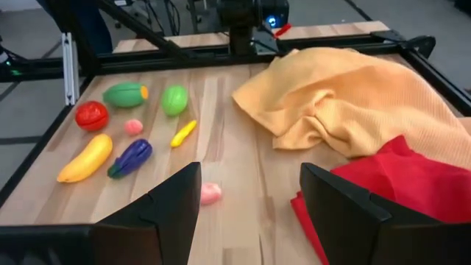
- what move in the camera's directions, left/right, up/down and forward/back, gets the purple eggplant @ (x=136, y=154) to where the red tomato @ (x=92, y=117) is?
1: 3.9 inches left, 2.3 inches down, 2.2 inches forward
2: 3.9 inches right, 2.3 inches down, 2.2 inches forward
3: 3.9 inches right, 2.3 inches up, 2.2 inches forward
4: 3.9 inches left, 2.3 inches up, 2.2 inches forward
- 4
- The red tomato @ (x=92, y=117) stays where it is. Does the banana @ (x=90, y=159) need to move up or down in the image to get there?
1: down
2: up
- 2
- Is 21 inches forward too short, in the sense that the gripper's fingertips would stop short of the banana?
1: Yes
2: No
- 2
